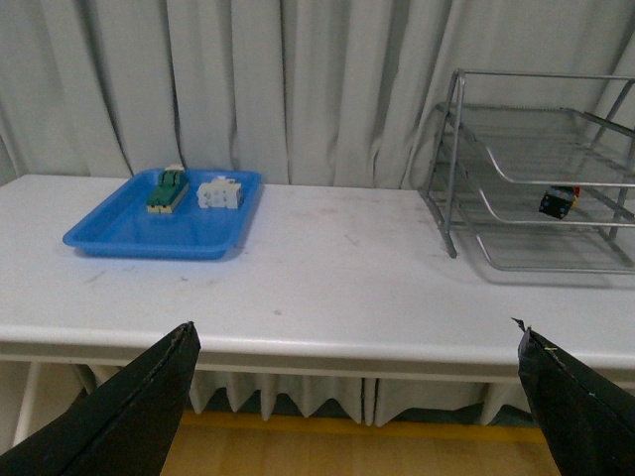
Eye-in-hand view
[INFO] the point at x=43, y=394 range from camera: 857 mm
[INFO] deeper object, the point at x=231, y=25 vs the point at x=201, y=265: the point at x=231, y=25
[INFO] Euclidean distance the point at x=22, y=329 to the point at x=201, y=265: 225 mm
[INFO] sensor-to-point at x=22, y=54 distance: 712 mm
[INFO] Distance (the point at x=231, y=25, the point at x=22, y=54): 391 mm
